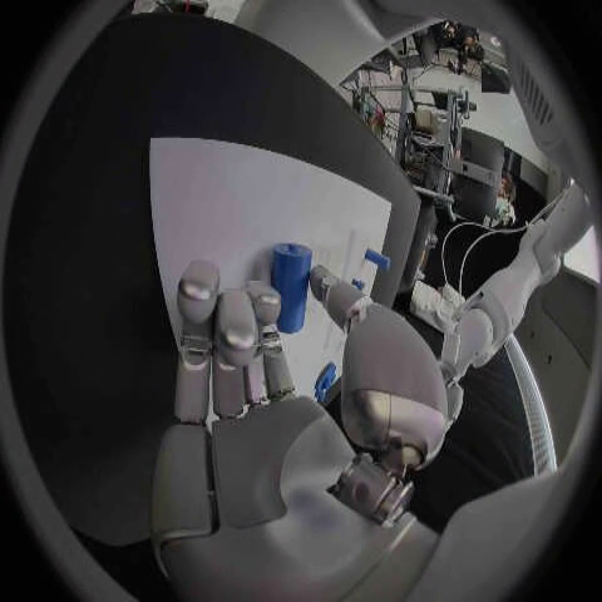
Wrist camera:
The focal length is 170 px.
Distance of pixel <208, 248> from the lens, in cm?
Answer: 10.3 centimetres.
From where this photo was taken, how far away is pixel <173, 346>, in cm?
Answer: 10.9 centimetres.
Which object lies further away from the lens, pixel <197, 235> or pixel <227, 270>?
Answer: Pixel <227, 270>.
